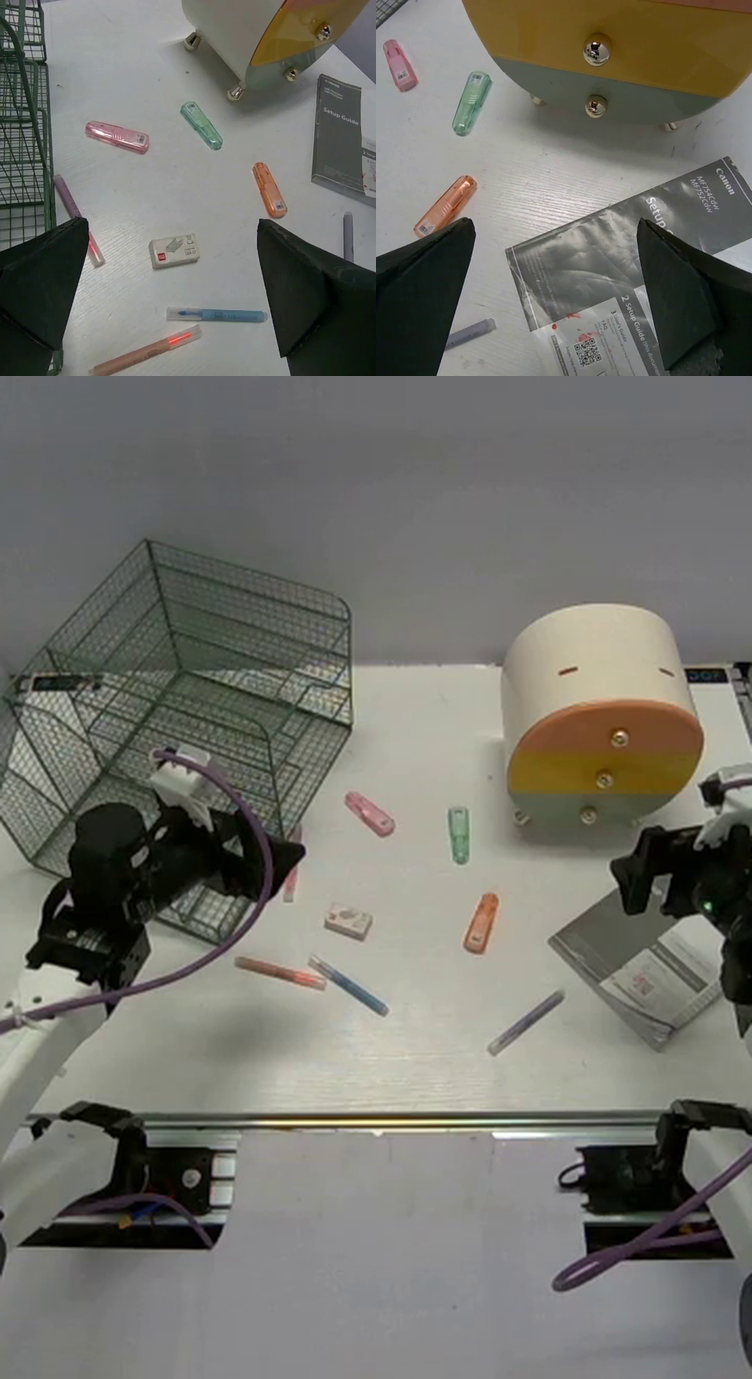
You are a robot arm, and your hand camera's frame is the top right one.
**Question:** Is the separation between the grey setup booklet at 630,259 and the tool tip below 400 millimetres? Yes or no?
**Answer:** Yes.

